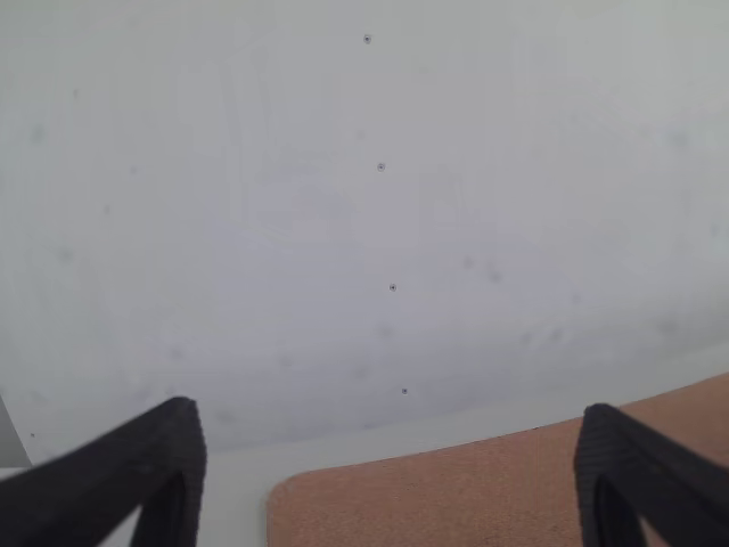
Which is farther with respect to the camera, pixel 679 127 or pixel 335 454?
pixel 679 127

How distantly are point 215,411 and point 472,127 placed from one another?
0.486 m

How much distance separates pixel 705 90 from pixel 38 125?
887 mm

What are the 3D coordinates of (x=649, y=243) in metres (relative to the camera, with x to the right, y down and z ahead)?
(0.361, -0.058, 0.817)

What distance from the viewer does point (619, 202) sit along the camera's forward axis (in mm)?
786

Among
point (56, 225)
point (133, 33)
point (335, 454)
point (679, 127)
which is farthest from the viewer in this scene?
point (679, 127)

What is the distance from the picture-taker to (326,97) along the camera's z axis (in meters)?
0.672

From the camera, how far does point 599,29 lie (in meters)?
0.693

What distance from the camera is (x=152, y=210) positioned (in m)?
0.680

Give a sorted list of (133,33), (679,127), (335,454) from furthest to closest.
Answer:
(679,127)
(133,33)
(335,454)

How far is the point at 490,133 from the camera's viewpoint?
72.2 centimetres

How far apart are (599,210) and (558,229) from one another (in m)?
0.065

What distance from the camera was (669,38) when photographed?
0.714 meters

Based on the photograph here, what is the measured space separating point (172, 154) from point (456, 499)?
48.4cm

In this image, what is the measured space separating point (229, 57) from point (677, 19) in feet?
1.921

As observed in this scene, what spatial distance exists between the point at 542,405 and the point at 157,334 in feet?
1.556

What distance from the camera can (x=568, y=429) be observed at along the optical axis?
482 mm

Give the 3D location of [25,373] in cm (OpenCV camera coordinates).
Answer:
(-50.5, 12.2, 71.6)

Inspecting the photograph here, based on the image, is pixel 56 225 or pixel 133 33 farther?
pixel 56 225

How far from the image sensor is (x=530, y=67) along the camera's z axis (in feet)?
2.293

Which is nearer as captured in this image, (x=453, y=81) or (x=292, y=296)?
(x=453, y=81)

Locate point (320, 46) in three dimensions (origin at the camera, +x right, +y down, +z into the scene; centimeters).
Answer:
(-8.0, -26.3, 64.8)

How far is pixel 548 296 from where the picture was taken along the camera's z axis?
814 mm
